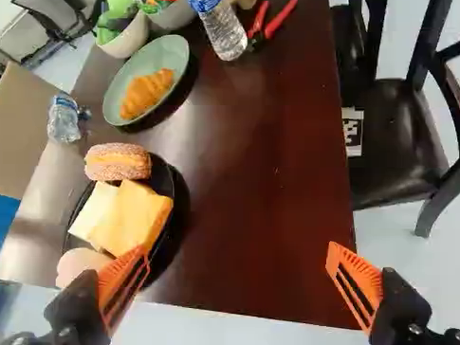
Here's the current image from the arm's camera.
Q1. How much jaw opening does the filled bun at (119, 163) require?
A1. About 6.2 cm.

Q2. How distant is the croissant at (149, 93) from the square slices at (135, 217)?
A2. Around 28.1 cm.

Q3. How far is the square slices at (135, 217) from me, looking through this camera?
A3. It's 32.7 cm away.

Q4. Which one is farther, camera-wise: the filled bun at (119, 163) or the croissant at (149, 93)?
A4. I'd go with the croissant.

